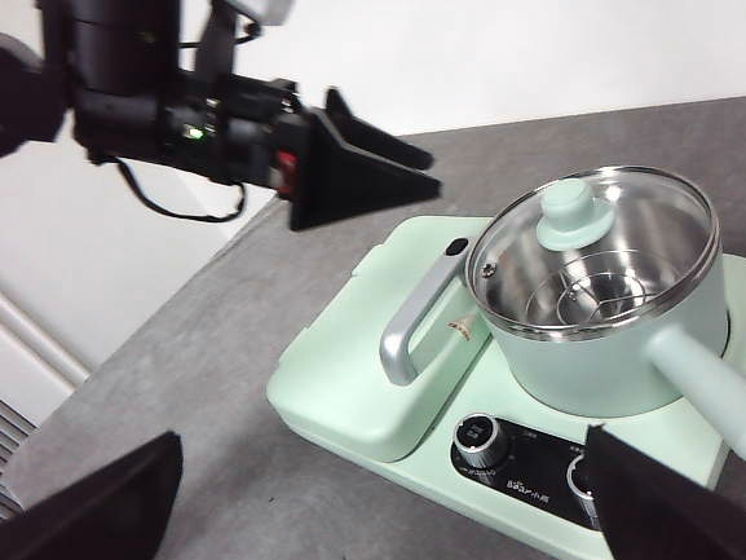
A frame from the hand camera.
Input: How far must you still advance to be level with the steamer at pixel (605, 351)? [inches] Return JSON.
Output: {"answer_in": 8.0}
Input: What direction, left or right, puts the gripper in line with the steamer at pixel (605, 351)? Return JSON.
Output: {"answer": "right"}
